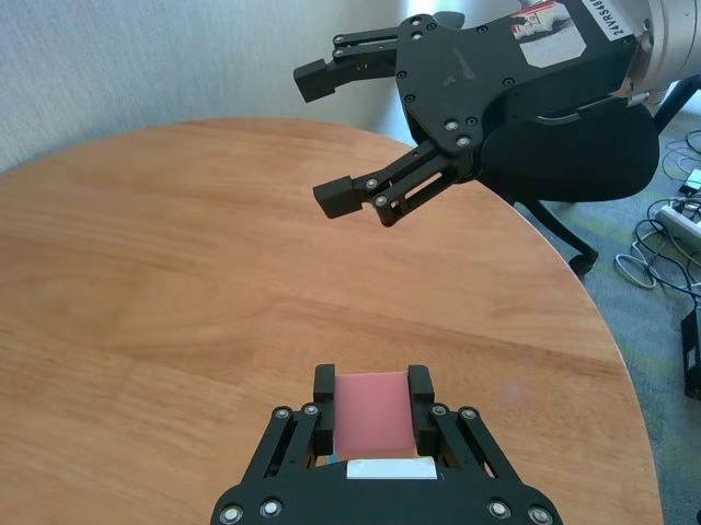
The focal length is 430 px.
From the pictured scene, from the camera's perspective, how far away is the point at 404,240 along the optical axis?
35.1cm

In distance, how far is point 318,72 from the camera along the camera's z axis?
0.228m

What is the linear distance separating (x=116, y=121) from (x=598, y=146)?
99.2 centimetres

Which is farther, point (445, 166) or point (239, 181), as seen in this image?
point (239, 181)

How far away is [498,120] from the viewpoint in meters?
0.198

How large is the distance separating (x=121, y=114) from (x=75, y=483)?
1.422 feet

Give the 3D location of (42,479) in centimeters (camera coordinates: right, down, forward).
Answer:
(-16.9, 11.9, 23.7)

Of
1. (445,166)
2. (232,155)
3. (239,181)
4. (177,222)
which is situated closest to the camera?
(445,166)

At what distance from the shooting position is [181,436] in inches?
9.89

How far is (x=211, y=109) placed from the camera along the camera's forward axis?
64.4cm

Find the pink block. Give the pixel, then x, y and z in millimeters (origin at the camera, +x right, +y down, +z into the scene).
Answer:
(375,413), at (11, 56, 162)

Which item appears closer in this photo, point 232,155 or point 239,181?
point 239,181

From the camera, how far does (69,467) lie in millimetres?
241

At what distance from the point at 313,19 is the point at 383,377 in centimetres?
78.8

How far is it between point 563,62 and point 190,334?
0.878 feet

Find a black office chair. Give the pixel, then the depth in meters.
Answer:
[570, 148], 0.989 meters

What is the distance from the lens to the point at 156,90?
54.6 centimetres

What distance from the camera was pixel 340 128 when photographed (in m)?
0.462

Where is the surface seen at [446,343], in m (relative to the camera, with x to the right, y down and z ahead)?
(0.068, 0.052, 0.288)
